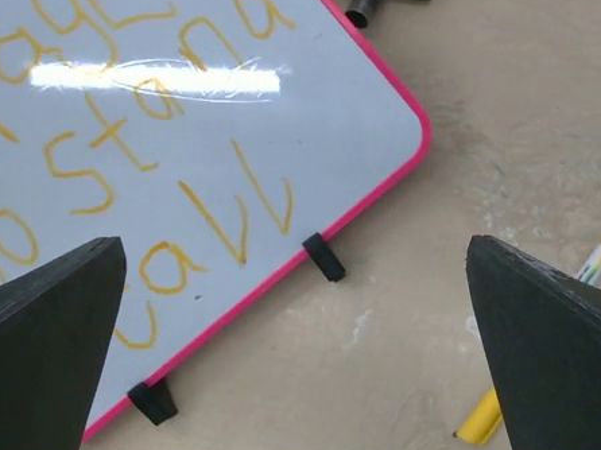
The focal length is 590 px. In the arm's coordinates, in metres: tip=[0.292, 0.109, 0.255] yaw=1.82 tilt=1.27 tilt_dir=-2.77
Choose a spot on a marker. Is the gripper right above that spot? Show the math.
Marker: pixel (473, 430)
Where the gripper would land: (440, 348)
Error right in the image ≈ 0.015 m
Error up in the image ≈ -0.045 m
Image right, in the arm's axes = (cos(yaw), sin(yaw)) = (cos(1.82), sin(1.82)) = (-0.247, 0.969)
Image up, in the arm's axes = (-sin(yaw), cos(yaw)) = (-0.969, -0.247)
Move = error right · image right + error up · image up = 0.015 · (-0.247, 0.969) + (-0.045) · (-0.969, -0.247) = (0.040, 0.026) m
Target = tip + move = (0.292, 0.109) + (0.040, 0.026) = (0.332, 0.135) m
Distance to move = √(0.040² + 0.026²) = 0.048 m
Lined up (within 0.02 m)? 0.048 ≥ 0.02, so no
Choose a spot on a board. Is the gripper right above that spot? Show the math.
Board: pixel (124, 86)
Where the gripper would land: (440, 348)
Error right in the image ≈ -0.160 m
Error up in the image ≈ 0.149 m
Image right, in the arm's axes = (cos(yaw), sin(yaw)) = (cos(1.82), sin(1.82)) = (-0.247, 0.969)
Image up, in the arm's axes = (-sin(yaw), cos(yaw)) = (-0.969, -0.247)
Move = error right · image right + error up · image up = -0.160 · (-0.247, 0.969) + 0.149 · (-0.969, -0.247) = (-0.105, -0.192) m
Target = tip + move = (0.292, 0.109) + (-0.105, -0.192) = (0.187, -0.083) m
Distance to move = √((-0.105)² + (-0.192)²) = 0.219 m
Lined up (within 0.02 m)? 0.219 ≥ 0.02, so no
